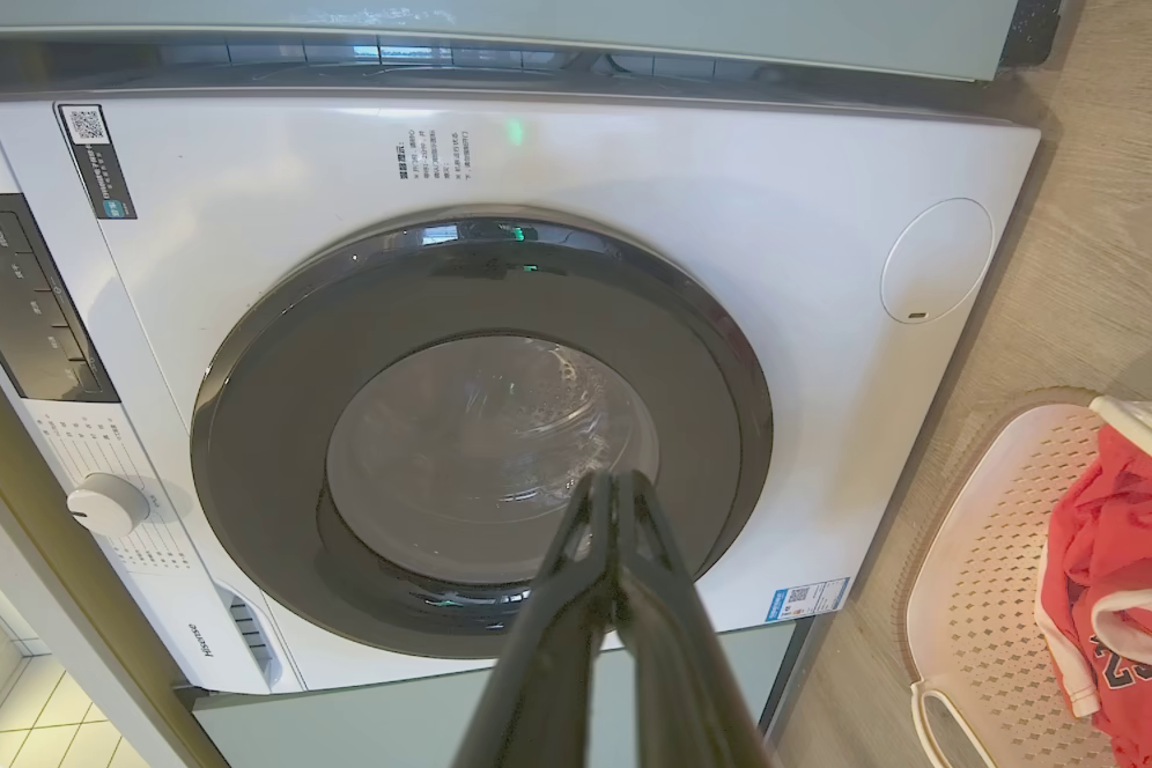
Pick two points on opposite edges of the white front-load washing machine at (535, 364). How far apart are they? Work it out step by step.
Physical span ≈ 81.3 cm
Endpoints: (13, 404), (959, 332)
Apparent span = √((959 − 13)² + (404 − 332)²) = 949 px
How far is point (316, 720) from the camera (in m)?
0.681
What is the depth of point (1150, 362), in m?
0.413
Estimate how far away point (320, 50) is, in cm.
37.1
